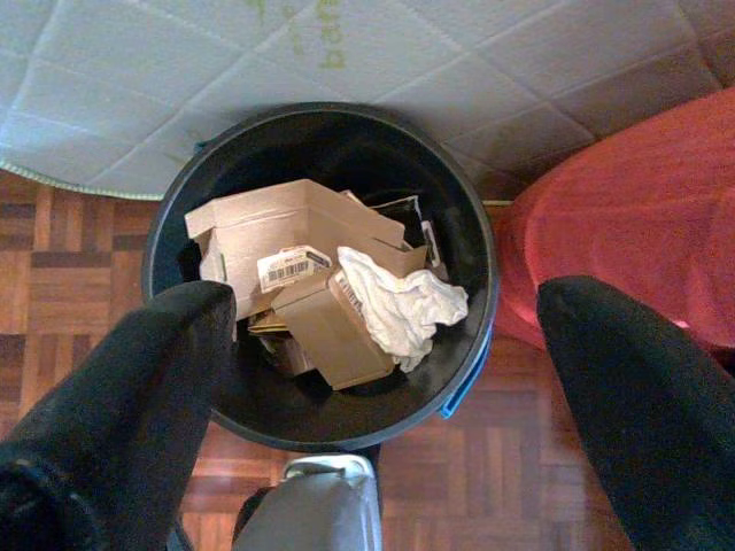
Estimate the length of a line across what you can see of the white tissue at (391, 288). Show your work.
True size ≈ 12.0 cm
Edge pixels: (351, 248), (434, 332)
Size in the image = √((434 − 351)² + (332 − 248)²) = 118 px
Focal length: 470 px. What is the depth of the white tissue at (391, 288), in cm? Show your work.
Distance from the camera = focal length × true size ÷ size in the image = 470 × 12.0 ÷ 118 = 47.8 cm
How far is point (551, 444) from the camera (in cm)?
66.1
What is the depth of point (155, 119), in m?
0.445
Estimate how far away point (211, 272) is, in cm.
48.1
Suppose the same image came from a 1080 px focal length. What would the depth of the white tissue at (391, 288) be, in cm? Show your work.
Distance from the camera = focal length × true size ÷ size in the image = 1080 × 12.0 ÷ 118 = 109.8 cm
